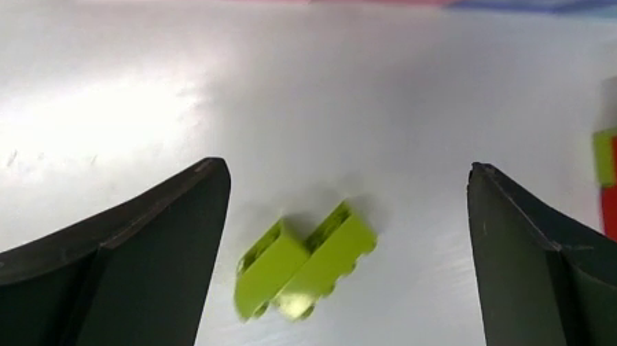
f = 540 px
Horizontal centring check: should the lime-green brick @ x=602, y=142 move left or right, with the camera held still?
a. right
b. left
b
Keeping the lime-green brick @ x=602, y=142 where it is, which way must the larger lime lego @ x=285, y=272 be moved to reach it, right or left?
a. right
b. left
a
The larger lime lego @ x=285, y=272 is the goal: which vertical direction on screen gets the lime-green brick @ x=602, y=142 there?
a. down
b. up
a
